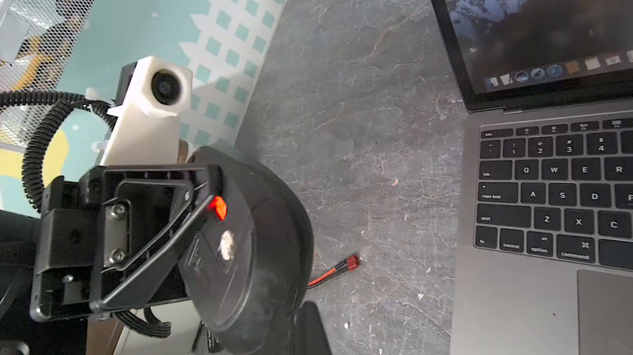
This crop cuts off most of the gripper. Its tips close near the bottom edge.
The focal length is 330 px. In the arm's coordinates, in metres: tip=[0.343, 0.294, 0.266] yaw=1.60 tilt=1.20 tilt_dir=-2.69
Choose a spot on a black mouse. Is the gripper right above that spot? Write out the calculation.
Black mouse: pixel (254, 245)
Where the gripper would land: (544, 353)
Gap right in the picture ~ -0.013 m
Gap up in the picture ~ 0.024 m
Picture right, in the arm's axes = (cos(yaw), sin(yaw)) = (cos(1.60), sin(1.60)) = (-0.029, 1.000)
Picture up, in the arm's axes = (-sin(yaw), cos(yaw)) = (-1.000, -0.029)
Move = gap right * picture right + gap up * picture up = -0.013 * (-0.029, 1.000) + 0.024 * (-1.000, -0.029) = (-0.024, -0.014) m
Goal = tip + move = (0.343, 0.294) + (-0.024, -0.014) = (0.319, 0.280) m
Distance to move = sqrt((-0.024)**2 + (-0.014)**2) = 0.028 m
Lined up (within 0.02 m)? 0.028 >= 0.02, so no
